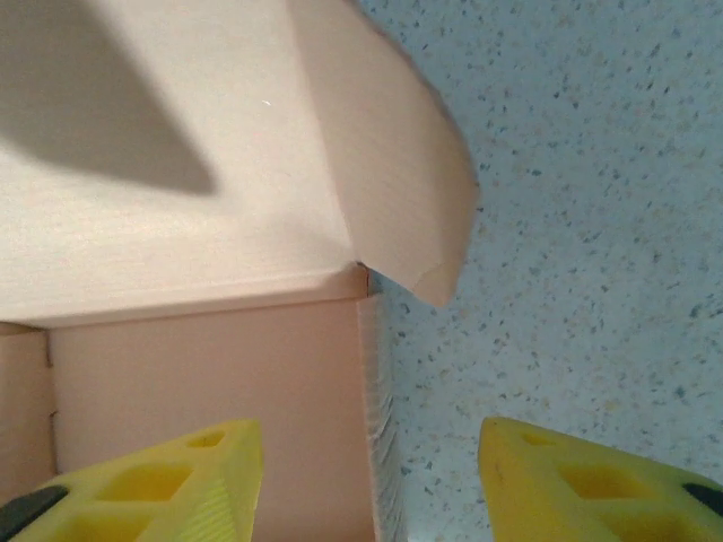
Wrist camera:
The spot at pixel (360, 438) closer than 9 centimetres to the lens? Nope
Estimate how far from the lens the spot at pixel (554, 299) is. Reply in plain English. Estimated at 17.4 centimetres.
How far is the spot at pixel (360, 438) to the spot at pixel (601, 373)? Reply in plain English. They're about 9.8 centimetres apart.
